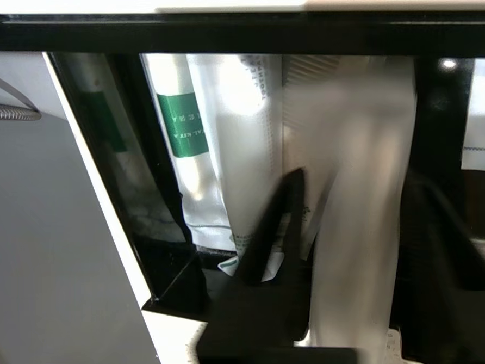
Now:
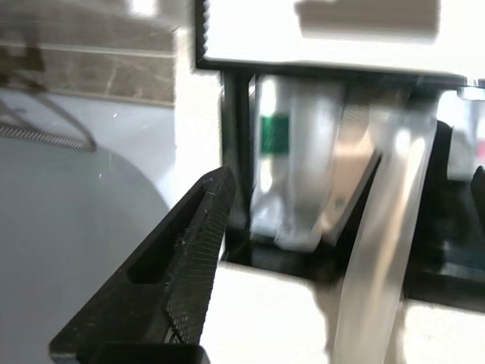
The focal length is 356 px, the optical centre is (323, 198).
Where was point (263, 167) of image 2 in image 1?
[184, 167]
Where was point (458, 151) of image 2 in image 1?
[479, 129]
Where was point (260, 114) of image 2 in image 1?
[156, 92]
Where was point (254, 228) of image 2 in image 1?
[198, 241]
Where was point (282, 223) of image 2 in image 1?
[229, 238]
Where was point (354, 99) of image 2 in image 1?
[299, 53]
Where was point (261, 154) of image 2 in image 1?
[175, 152]
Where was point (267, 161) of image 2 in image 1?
[187, 159]
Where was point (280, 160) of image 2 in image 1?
[204, 158]
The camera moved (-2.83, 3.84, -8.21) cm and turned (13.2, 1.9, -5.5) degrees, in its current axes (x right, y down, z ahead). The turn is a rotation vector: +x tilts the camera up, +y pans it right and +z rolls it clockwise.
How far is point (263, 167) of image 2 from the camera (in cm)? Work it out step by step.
Same point in image 1: (184, 167)
Lens distortion: small
Corrected for the turn = (184, 167) rotated by (-13.2, -1.9, 5.5) degrees = (170, 235)
Shift in x = 170 − 263 = -93 px
Pixels from centre = 170 − 323 = -153 px
Depth = (focal length × move right − pixels from centre × move ahead) ÷ shift = (356 × (-2.83) − (-153) × (-8.21)) ÷ (-93) = (-1007.48 − 1256.13) ÷ (-93) = -2263.61 ÷ (-93) = 24.3 cm
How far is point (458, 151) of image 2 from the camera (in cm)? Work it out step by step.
Same point in image 1: (479, 129)
Lens distortion: small
Corrected for the turn = (479, 129) rotated by (-13.2, -1.9, 5.5) degrees = (465, 226)
Shift in y = 226 − 151 = 75 px
Pixels from centre = 226 − 198 = 28 px
Depth = (focal length × move down − pixels from centre × move ahead) ÷ shift = (356 × 3.84 − 28 × (-8.21)) ÷ 75 = (1367.04 − (-229.88)) ÷ 75 = 1596.92 ÷ 75 = 21.3 cm
